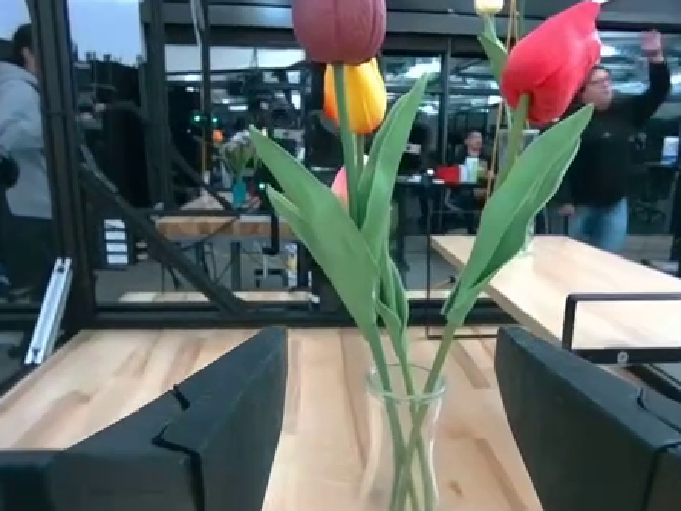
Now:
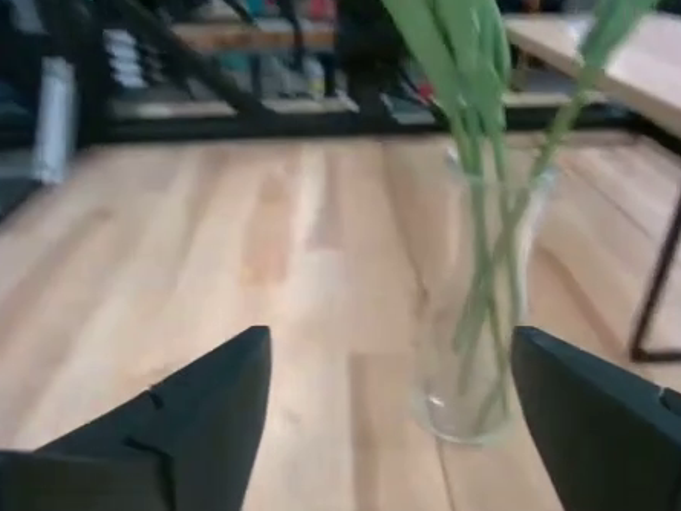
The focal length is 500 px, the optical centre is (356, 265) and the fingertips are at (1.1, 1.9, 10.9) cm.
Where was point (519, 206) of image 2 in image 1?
[422, 413]
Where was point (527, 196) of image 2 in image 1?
[426, 406]
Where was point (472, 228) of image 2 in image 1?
[389, 430]
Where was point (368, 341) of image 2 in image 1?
out of view
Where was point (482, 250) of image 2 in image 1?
[400, 446]
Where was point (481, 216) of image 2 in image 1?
[396, 420]
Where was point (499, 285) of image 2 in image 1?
[415, 475]
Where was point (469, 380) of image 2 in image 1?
out of view
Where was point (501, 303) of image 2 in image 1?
[418, 491]
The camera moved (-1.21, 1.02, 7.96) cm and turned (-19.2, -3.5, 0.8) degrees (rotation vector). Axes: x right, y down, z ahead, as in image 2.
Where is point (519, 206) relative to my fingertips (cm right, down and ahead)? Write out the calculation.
In image 1: (422, 413)
Lens distortion: small
Corrected for the turn = (422, 413) rotated by (19.2, 3.5, -0.8) degrees = (451, 241)
Shift in x = 451 − 519 = -68 px
Pixels from centre = 451 − 356 = 95 px
Depth = (focal length × move right − pixels from centre × move ahead) / shift = (500 × (-1.21) − 95 × 7.96) / (-68) = (-605 − 756.2) / (-68) = -1361.2 / (-68) = 20.0 cm
Right of the camera = (x − centre x) × depth / focal length = (519 − 356) × 20.0 / 500 = 6.5 cm
Down from the camera = (y − centre y) × depth / focal length = (206 − 265) × 20.0 / 500 = -2.4 cm
Offset = (right, down, depth) − fingertips = (6.5, -2.4, 20.0) − (1.1, 1.9, 10.9) = (5.4, -4.3, 9.1) cm
Between the fingers? no
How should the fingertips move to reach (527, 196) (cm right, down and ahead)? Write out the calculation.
In image 1: (426, 406)
Lens distortion: small
Corrected for the turn = (426, 406) rotated by (19.2, 3.5, -0.8) degrees = (455, 234)
Shift in x = 455 − 527 = -72 px
Pixels from centre = 455 − 356 = 99 px
Depth = (focal length × move right − pixels from centre × move ahead) / shift = (500 × (-1.21) − 99 × 7.96) / (-72) = (-605 − 788.04) / (-72) = -1393.04 / (-72) = 19.3 cm
Right of the camera = (x − centre x) × depth / focal length = (527 − 356) × 19.3 / 500 = 6.6 cm
Down from the camera = (y − centre y) × depth / focal length = (196 − 265) × 19.3 / 500 = -2.7 cm
Offset = (right, down, depth) − fingertips = (6.6, -2.7, 19.3) − (1.1, 1.9, 10.9) = (5.5, -4.6, 8.4) cm
Between the fingers? no
